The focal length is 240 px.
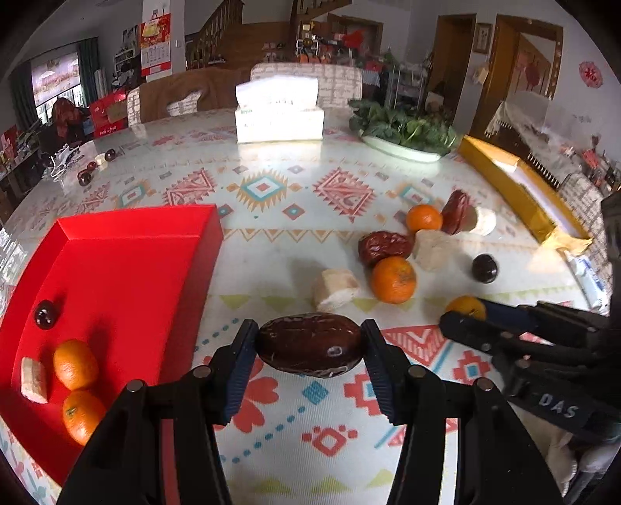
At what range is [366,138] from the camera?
0.367 meters

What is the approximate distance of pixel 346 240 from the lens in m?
0.209

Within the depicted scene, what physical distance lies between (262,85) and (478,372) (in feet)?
1.466

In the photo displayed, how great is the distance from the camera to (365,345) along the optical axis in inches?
4.04

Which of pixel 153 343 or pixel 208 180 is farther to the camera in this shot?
pixel 208 180

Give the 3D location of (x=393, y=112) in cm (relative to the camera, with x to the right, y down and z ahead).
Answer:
(14.4, -24.6, 35.0)

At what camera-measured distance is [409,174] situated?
315 millimetres

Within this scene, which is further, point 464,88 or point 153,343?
point 464,88

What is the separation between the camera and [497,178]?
1.076ft

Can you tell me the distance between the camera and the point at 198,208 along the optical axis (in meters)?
0.176

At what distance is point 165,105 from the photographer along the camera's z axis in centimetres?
63.6

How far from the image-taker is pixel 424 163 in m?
0.353

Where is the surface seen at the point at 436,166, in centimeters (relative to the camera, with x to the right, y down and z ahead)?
(21.7, -15.1, 35.5)

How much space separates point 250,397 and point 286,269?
9.7 centimetres

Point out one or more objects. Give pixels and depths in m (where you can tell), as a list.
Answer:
- tissue box (280,116): 0.326 m
- dark plum (45,314)
- gold box (521,191)
- red tray (135,272): 0.165 m
- dark brown date (310,349): 0.097 m

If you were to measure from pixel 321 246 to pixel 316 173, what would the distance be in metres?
0.128

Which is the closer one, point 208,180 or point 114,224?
point 114,224

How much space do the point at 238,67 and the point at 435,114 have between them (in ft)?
9.620
